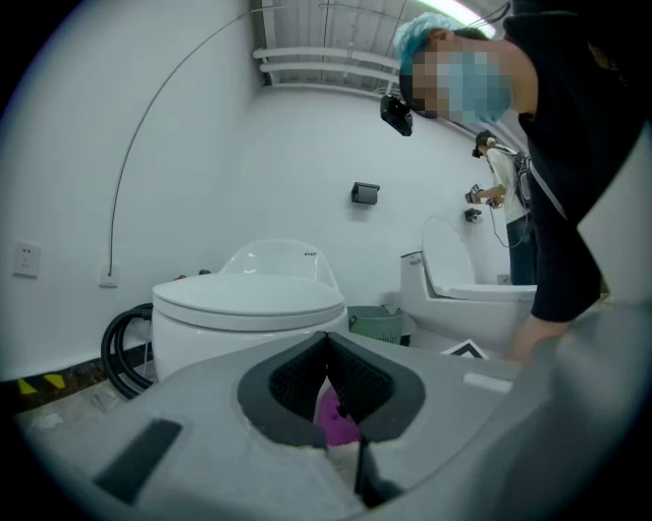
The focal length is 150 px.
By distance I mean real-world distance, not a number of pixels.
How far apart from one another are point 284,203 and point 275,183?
6.97 inches

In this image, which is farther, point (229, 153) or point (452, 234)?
point (229, 153)

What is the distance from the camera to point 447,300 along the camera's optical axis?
1.670 feet

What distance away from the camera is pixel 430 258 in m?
0.650

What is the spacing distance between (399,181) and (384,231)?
47.9 centimetres

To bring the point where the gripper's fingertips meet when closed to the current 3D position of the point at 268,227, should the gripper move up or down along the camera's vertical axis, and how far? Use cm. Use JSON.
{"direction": "up", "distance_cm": 26.2}

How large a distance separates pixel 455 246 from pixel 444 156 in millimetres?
1233

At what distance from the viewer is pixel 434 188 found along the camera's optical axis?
1.130m

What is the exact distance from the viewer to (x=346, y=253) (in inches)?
38.97

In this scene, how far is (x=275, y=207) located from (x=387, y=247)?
0.820 meters

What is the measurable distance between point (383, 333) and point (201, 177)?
4.527 ft

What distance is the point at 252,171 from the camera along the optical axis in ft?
3.289

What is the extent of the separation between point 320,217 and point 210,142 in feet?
3.139

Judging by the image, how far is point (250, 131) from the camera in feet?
3.443

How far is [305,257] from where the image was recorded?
2.056ft

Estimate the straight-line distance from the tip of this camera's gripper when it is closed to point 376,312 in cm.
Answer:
81.5

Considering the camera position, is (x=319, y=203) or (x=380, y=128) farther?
(x=380, y=128)

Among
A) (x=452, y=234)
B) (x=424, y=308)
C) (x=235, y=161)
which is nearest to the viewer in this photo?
(x=424, y=308)

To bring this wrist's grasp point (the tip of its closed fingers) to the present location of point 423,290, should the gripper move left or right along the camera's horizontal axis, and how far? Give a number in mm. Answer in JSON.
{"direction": "right", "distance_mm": 435}

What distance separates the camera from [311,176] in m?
1.035

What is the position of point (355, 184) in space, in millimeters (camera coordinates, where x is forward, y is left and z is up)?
(976, -193, 507)

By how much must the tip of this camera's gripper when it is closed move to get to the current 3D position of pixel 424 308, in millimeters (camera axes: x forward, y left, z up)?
(510, -442, -179)

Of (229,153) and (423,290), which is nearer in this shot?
(423,290)

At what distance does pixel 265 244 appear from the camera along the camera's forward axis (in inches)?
24.44

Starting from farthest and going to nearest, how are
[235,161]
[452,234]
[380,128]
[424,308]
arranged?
[380,128] → [235,161] → [452,234] → [424,308]

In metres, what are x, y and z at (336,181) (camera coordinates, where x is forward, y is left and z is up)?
(1.047, -0.073, 0.565)

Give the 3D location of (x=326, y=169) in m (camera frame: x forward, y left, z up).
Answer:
(1.053, 0.001, 0.671)
